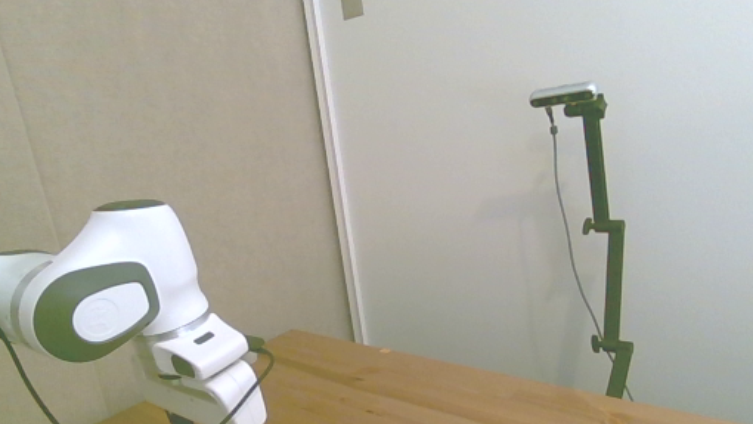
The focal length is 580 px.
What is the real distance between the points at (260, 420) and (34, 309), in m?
0.240
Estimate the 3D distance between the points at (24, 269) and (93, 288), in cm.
9.5
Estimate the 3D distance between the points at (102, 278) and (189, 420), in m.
0.259
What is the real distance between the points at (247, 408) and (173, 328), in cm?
11.1
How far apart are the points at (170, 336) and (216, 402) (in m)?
0.084
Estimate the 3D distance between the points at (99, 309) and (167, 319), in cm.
8.4
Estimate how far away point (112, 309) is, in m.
0.524
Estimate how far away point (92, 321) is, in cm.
51.2
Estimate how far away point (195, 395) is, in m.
0.629
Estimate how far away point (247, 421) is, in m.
0.598
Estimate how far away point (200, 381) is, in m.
0.591
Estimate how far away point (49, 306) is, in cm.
49.6
